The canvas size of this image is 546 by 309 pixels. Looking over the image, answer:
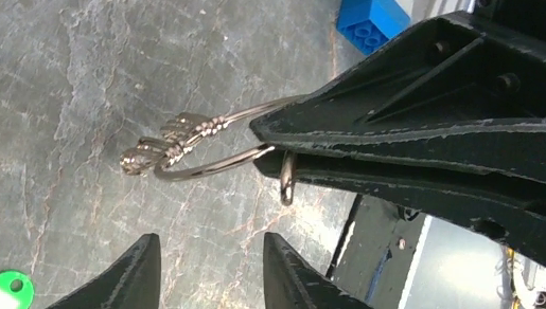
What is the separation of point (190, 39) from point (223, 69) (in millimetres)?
32

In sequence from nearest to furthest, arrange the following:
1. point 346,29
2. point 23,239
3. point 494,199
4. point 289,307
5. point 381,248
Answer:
point 289,307 → point 494,199 → point 23,239 → point 346,29 → point 381,248

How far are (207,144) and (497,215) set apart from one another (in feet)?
0.629

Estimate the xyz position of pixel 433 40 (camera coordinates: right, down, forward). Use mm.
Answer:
(56, -40, 175)

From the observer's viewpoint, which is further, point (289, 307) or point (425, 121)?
point (425, 121)

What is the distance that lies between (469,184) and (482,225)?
1.5 centimetres

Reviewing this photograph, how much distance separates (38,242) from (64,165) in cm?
4.1

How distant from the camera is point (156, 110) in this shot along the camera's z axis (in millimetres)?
271

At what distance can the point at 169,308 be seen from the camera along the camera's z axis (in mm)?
270

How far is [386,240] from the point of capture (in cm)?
45.7

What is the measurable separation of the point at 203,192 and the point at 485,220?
0.603 feet

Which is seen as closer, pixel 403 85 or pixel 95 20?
pixel 403 85

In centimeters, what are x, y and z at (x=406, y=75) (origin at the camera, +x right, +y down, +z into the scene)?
(4.8, -2.8, 17.6)

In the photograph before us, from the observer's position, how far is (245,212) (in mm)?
322

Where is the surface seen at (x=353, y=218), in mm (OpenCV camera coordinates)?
(71, 58, 422)

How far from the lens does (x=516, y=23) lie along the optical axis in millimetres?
169

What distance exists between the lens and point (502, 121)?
13.2 centimetres

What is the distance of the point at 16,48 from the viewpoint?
0.213m

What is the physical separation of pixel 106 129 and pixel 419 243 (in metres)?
0.373

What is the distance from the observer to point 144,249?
123 mm

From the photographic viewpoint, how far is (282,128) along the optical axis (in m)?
0.160

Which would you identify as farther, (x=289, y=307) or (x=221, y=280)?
(x=221, y=280)

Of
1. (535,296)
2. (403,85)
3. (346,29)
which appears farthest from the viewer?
(535,296)
